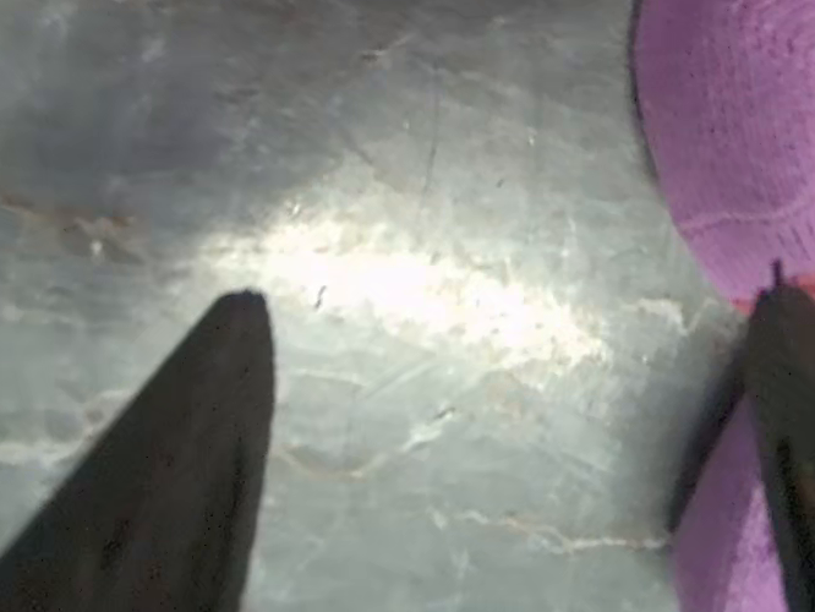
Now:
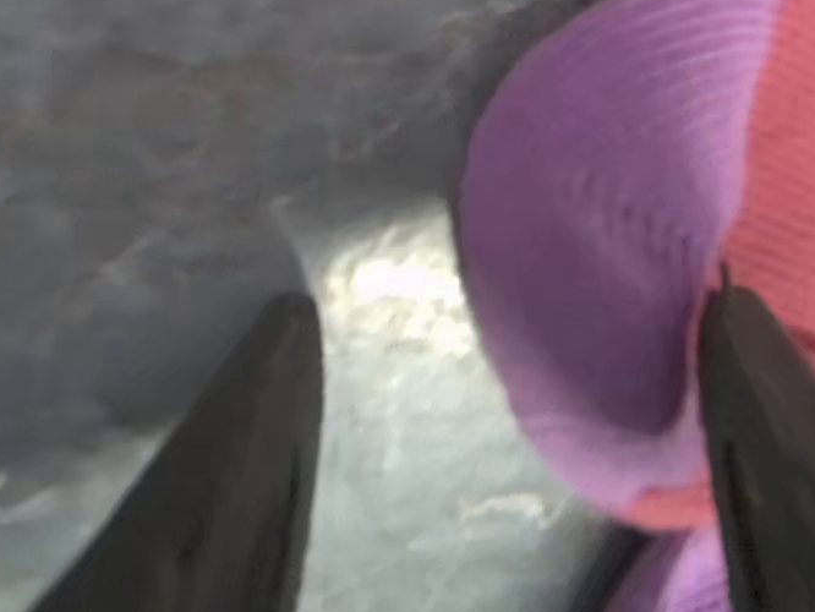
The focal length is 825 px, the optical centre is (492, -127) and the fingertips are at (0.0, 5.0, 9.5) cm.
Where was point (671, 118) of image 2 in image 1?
out of view
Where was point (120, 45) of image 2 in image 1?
out of view
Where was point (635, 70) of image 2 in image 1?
out of view
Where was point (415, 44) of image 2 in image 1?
out of view
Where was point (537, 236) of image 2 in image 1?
[690, 73]
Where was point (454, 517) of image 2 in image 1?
[613, 312]
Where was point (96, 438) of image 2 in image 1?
[362, 186]
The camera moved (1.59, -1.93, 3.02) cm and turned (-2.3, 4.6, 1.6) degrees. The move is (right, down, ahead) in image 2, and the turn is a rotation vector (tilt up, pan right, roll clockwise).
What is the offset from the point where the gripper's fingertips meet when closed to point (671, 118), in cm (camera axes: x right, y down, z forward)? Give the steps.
Match in image 1: out of view, so can't triangulate
Depth: about 10.1 cm
Right of the camera: about 2.2 cm
Down from the camera: about 2.8 cm
From the fingertips = (right, down, depth) - fingertips = (2.2, 2.8, 10.1) - (0.0, 5.0, 9.5) = (2.2, -2.2, 0.6) cm
Between the fingers? no
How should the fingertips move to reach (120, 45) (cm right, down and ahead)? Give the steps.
Match in image 1: out of view, so can't triangulate
Depth: about 8.4 cm
Right of the camera = (x - centre x) * depth / focal length = (120 - 492) * 8.4 / 825 = -3.8 cm
Down from the camera = (y - centre y) * depth / focal length = (45 - (-127)) * 8.4 / 825 = 1.8 cm
From the fingertips = (right, down, depth) - fingertips = (-3.8, 1.8, 8.4) - (0.0, 5.0, 9.5) = (-3.8, -3.2, -1.1) cm
Between the fingers? no
